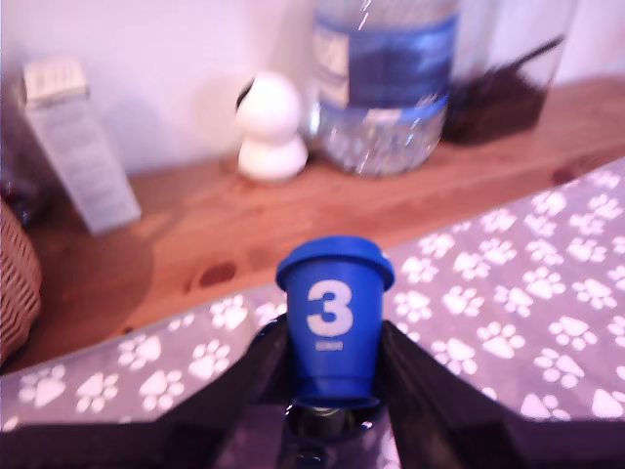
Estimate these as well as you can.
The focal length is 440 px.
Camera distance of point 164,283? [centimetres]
The camera is 41.5 centimetres from point 164,283.
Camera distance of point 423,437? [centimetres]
The camera is 8.8 centimetres from point 423,437.
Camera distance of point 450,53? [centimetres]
The camera is 45.0 centimetres from point 450,53.
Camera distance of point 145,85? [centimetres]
The camera is 49.6 centimetres from point 145,85.
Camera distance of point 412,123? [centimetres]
The camera is 48.0 centimetres from point 412,123.
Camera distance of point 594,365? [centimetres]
The camera is 32.8 centimetres from point 594,365.
